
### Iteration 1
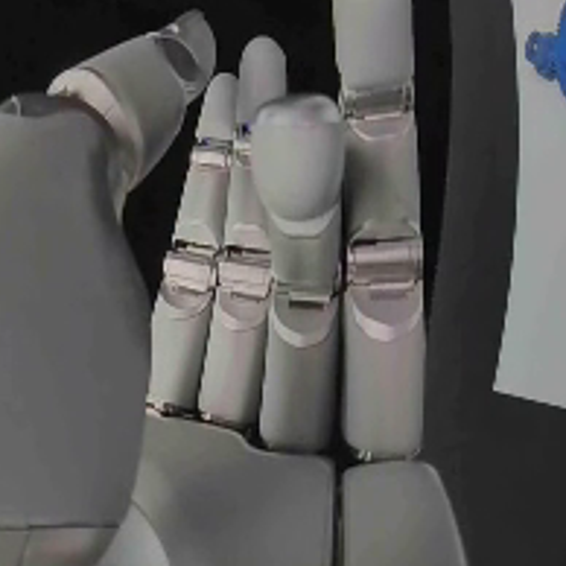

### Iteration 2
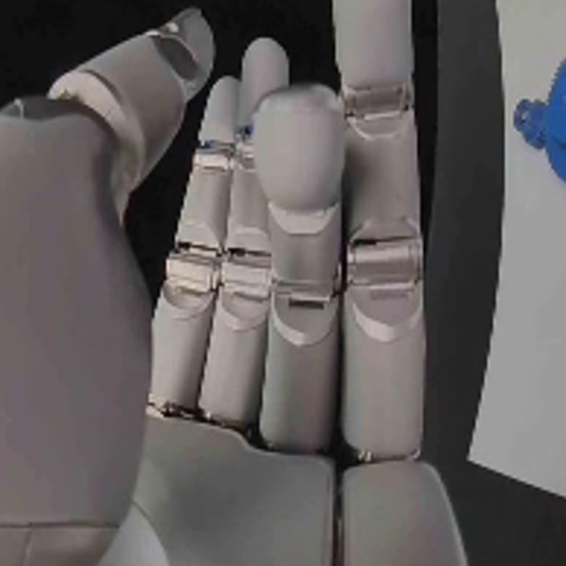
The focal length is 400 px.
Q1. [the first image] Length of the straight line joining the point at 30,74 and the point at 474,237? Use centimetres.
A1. 52.3 cm.

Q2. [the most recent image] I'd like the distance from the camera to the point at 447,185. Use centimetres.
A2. 37.3 cm.

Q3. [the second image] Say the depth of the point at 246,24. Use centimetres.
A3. 44.0 cm.

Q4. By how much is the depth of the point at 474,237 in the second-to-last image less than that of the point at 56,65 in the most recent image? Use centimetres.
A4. 9.2 cm.

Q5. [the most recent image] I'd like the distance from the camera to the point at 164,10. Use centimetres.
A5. 43.7 cm.

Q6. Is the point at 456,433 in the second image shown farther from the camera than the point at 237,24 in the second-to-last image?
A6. Nope.

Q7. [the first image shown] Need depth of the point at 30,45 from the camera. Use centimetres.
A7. 40.5 cm.

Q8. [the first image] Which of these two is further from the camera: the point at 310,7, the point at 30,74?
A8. The point at 310,7.

